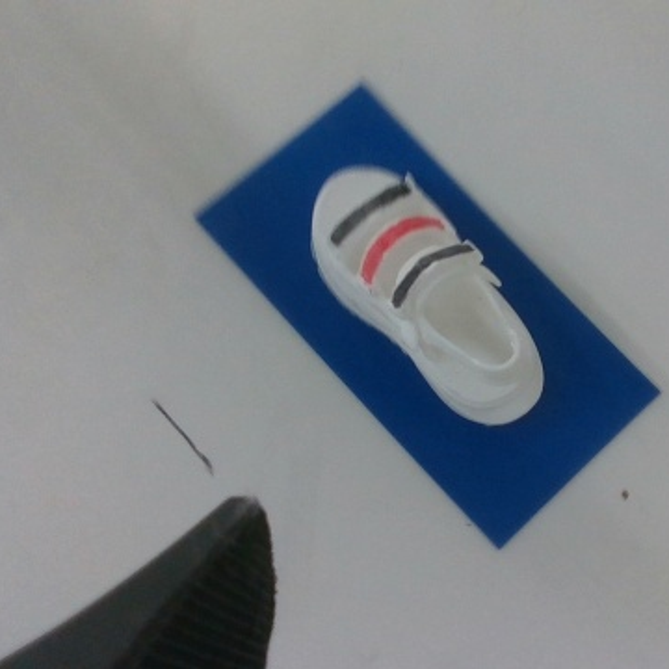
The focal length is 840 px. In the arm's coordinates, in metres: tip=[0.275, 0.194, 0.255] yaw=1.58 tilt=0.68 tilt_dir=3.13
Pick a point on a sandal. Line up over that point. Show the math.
Sandal: at (430, 300)
Spot straight below the gripper: (463, 600)
Gap right in the picture ~ -0.015 m
Gap up in the picture ~ 0.111 m
Picture right, in the arm's axes = (cos(yaw), sin(yaw)) = (cos(1.58), sin(1.58)) = (-0.009, 1.000)
Picture up, in the arm's axes = (-sin(yaw), cos(yaw)) = (-1.000, -0.009)
Move = gap right * picture right + gap up * picture up = -0.015 * (-0.009, 1.000) + 0.111 * (-1.000, -0.009) = (-0.111, -0.016) m
Target = tip + move = (0.275, 0.194) + (-0.111, -0.016) = (0.164, 0.178) m
Distance to move = sqrt((-0.111)**2 + (-0.016)**2) = 0.112 m
Lined up already (within 0.02 m)? 0.112 >= 0.02, so no
